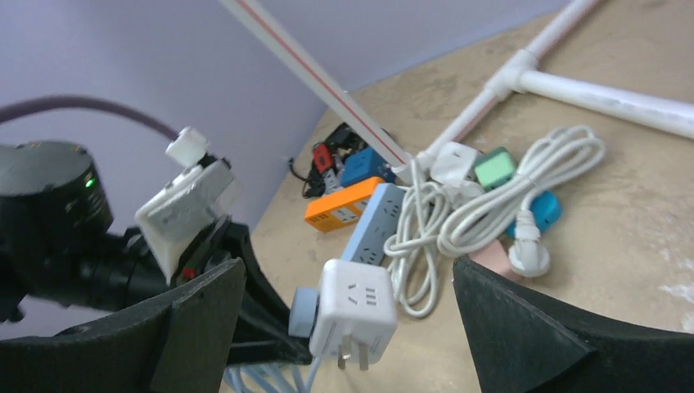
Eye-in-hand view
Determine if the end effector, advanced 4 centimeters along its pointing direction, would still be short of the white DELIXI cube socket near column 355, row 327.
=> No.
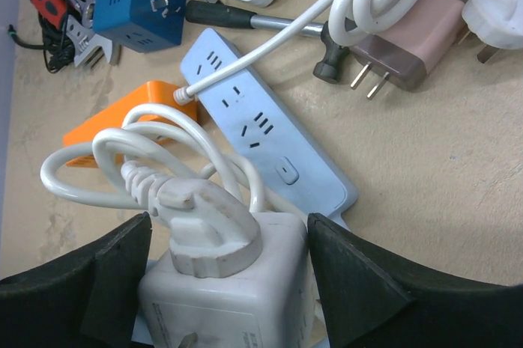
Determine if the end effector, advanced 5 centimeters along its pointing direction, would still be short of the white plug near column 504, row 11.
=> Yes.
